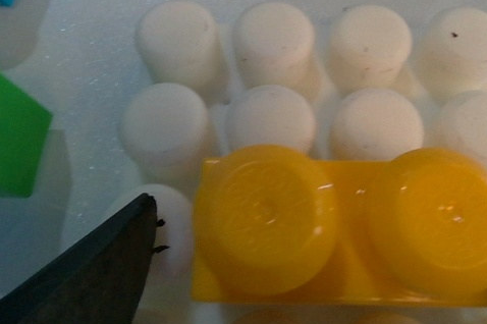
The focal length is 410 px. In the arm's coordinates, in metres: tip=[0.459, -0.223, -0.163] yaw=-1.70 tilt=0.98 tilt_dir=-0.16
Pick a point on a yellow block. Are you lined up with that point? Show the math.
Yellow block: pixel (348, 228)
Spot straight below the gripper: (311, 216)
Error right in the picture ≈ 0.006 m
Error up in the picture ≈ -0.006 m
Picture right, in the arm's axes = (cos(yaw), sin(yaw)) = (cos(-1.70), sin(-1.70)) = (-0.129, -0.992)
Picture up, in the arm's axes = (-sin(yaw), cos(yaw)) = (0.992, -0.129)
Move = error right * picture right + error up * picture up = 0.006 * (-0.129, -0.992) + (-0.006) * (0.992, -0.129) = (-0.007, -0.005) m
New position = tip + move = (0.459, -0.223) + (-0.007, -0.005) = (0.452, -0.228) m
Length of the move = sqrt((-0.007)^2 + (-0.005)^2) = 0.009 m
Lined up (within 0.02 m)? 0.009 < 0.02, so yes
